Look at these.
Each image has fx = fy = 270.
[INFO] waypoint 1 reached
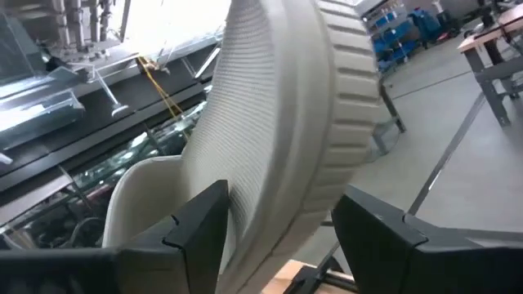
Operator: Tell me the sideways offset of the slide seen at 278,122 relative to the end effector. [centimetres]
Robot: 0.6 left
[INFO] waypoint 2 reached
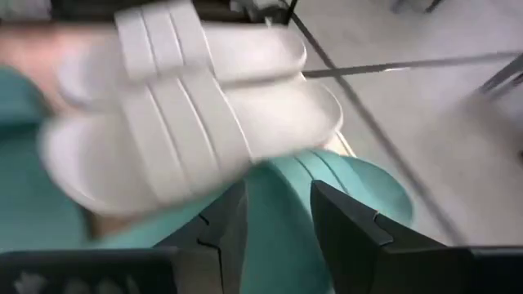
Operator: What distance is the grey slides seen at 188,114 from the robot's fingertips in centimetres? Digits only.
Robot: 11.4
